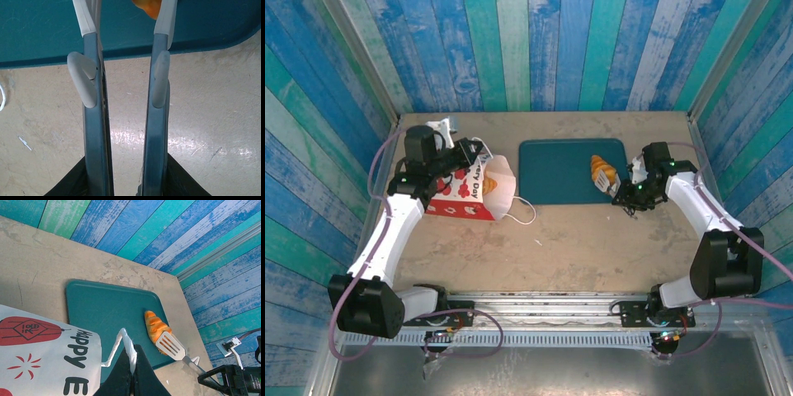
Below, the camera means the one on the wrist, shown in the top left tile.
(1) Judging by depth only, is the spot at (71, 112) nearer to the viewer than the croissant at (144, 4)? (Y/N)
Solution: N
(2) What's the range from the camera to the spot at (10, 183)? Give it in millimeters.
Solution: 344 millimeters
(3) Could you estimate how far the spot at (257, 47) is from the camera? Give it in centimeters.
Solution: 14.2 centimeters
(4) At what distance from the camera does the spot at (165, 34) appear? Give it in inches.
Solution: 3.3 inches
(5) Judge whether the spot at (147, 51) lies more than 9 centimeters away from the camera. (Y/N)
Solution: Y
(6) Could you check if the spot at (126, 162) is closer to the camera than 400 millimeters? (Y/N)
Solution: Y
